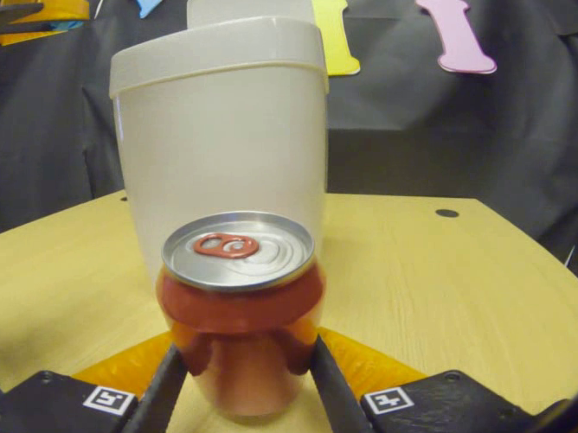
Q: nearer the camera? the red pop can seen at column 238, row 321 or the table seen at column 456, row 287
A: red pop can
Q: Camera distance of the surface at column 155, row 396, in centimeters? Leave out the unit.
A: 7.1
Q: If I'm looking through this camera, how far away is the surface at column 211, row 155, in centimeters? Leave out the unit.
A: 19.8
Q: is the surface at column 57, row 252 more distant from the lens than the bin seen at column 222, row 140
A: Yes.
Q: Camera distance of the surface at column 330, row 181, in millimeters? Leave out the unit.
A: 732
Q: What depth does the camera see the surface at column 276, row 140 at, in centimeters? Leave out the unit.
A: 19.4
